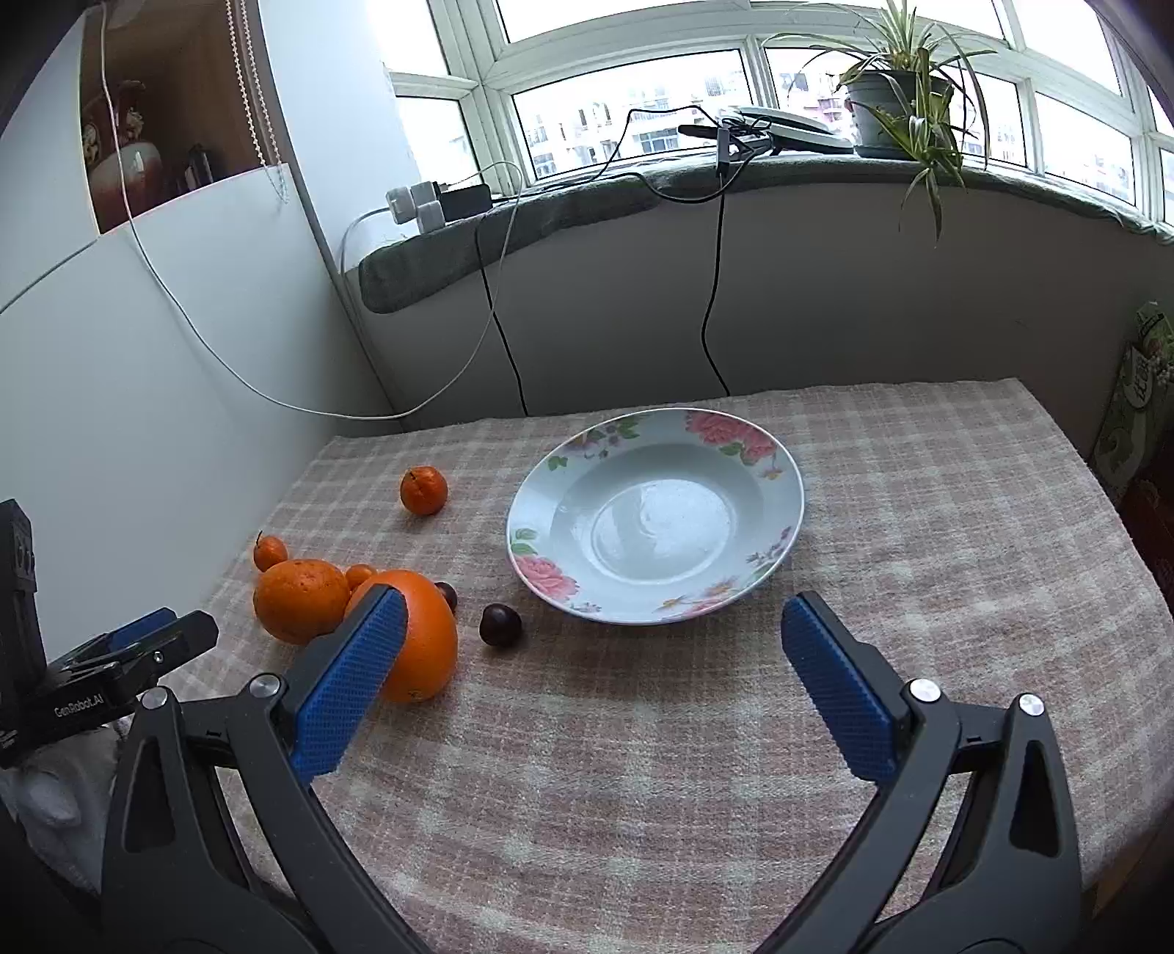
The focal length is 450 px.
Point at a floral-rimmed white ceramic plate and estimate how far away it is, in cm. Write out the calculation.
Location: (771, 470)
Endpoints: (504, 531), (805, 502)
Size in the image = sqrt((805 - 504)^2 + (531 - 502)^2) = 302 px
Real size: about 17.7 cm
Depth = focal length * real size / size in the image = 450 * 17.7 / 302 = 26.4 cm
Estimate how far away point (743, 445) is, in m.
0.29
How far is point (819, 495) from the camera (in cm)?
27.0
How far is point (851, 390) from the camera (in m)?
0.35
